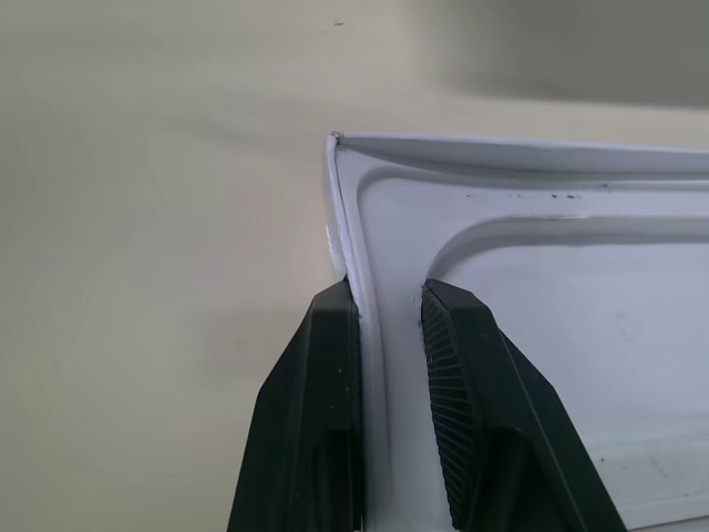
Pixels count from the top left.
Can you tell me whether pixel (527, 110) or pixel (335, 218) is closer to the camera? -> pixel (335, 218)
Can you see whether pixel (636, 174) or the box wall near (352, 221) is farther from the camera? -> pixel (636, 174)
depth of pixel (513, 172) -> 118 millimetres
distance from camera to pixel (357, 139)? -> 106 millimetres
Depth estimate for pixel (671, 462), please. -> 94 millimetres
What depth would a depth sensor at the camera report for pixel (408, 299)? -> 95 millimetres
